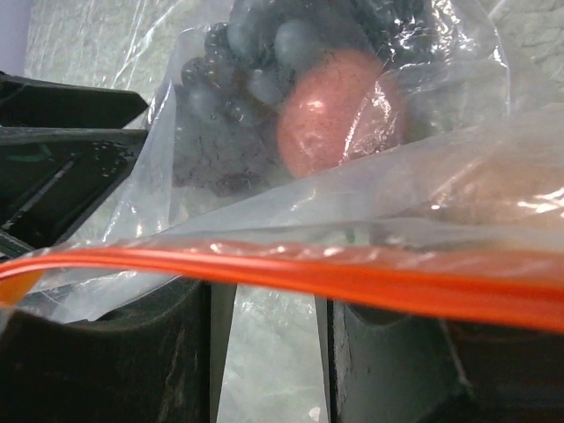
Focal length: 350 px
Length of the straight line joining the spot at (351, 322) and the spot at (41, 237)? Measure in inches. No need to be exact.
Answer: 7 inches
What's the z-distance of the spot at (527, 242) from the camera? Measure in inches. No need to be exact.
Answer: 5 inches
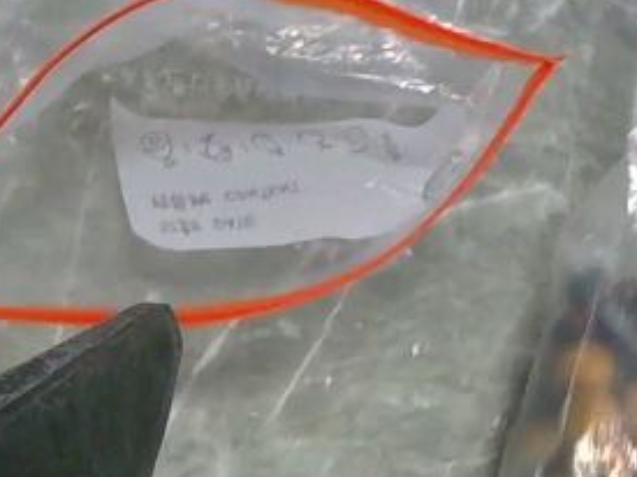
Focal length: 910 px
Length of the straight line joining the spot at (297, 411) and the spot at (283, 153)? Measure in inches. No need to be exact.
Answer: 3 inches
What's the z-distance of the spot at (297, 411) from the camera? Measure in inches. No need to be exact.
Answer: 12 inches
